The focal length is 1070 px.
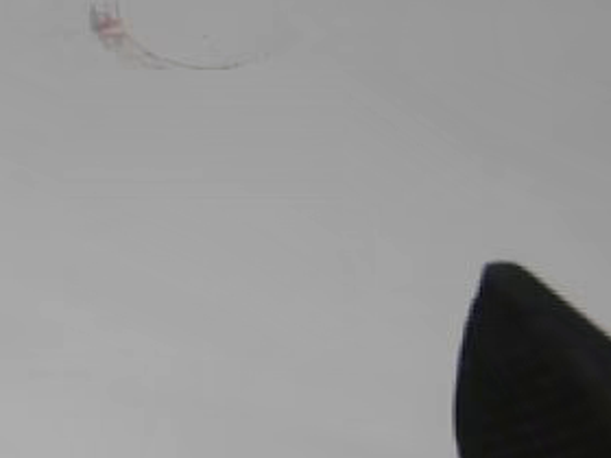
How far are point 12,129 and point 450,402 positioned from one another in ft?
0.625

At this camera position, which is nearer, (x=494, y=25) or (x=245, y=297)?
(x=245, y=297)

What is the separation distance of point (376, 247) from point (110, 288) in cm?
9.4

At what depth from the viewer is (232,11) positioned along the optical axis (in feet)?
1.454

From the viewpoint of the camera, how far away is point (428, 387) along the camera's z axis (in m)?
0.354

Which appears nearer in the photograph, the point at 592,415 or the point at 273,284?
the point at 592,415

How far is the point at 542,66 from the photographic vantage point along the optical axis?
1.416 ft

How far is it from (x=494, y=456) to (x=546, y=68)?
336 millimetres

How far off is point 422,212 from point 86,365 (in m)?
0.131

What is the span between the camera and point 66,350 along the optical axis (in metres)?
0.355

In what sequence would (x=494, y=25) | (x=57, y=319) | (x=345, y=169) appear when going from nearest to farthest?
(x=57, y=319), (x=345, y=169), (x=494, y=25)

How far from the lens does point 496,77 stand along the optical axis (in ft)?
1.401

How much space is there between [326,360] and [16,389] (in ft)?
0.332

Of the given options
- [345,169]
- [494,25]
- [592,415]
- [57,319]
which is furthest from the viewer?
[494,25]

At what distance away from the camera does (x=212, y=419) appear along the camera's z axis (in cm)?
34.5

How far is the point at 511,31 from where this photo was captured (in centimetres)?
44.2

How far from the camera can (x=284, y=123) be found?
411 mm

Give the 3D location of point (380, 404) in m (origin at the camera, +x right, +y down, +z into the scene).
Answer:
(0.023, 0.055, 0.350)

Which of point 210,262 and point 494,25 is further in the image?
point 494,25

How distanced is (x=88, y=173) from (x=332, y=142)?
9.3 centimetres

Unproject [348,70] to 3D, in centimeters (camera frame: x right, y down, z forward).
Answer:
(1.7, -6.3, 42.7)

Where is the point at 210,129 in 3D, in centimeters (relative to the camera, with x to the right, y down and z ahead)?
(-3.6, -3.8, 40.8)

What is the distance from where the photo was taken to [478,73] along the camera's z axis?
0.428m
